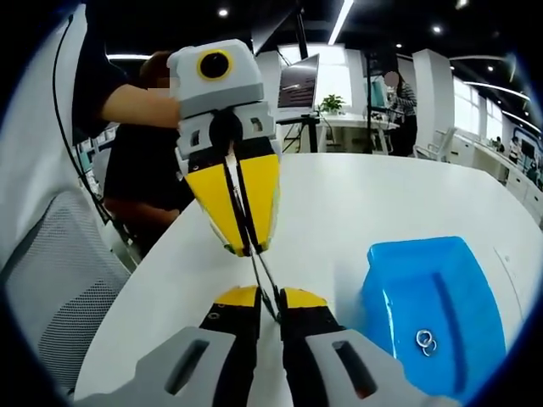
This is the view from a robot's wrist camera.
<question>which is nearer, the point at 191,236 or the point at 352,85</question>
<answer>the point at 191,236</answer>
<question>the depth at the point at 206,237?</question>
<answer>about 240 mm</answer>
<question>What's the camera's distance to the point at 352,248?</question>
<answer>about 195 mm</answer>
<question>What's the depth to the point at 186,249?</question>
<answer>about 222 mm</answer>
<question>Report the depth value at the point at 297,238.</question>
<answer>about 223 mm</answer>
